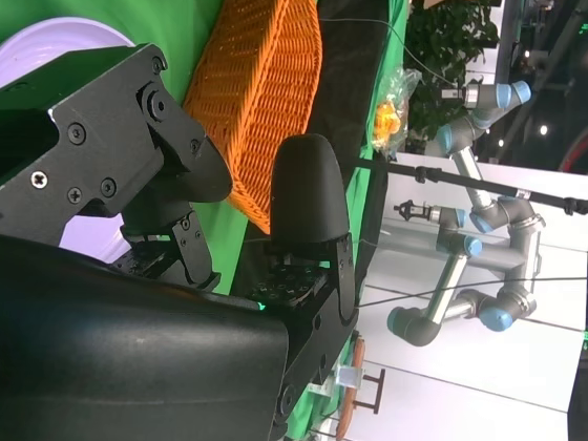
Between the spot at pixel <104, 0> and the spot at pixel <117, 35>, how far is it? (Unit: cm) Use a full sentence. The spot at pixel <117, 35> and the spot at pixel <104, 0> are 4.1 centimeters apart.
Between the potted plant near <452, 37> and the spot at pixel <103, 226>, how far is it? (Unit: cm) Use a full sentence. The spot at pixel <103, 226> and the potted plant near <452, 37> are 393.6 centimeters apart.
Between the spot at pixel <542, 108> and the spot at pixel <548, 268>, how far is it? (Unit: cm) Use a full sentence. The spot at pixel <548, 268> and the spot at pixel <542, 108> are 345.7 centimeters apart.
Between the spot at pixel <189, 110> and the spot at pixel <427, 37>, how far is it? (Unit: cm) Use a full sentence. The spot at pixel <427, 37> and the spot at pixel <189, 110> are 378.0 centimeters apart.
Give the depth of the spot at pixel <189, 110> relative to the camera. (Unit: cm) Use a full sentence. Measured from the camera, the spot at pixel <189, 110> is 41.1 centimeters away.
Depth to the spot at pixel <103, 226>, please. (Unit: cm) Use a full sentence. In this image, the depth of the spot at pixel <103, 226> is roughly 32.4 centimeters.
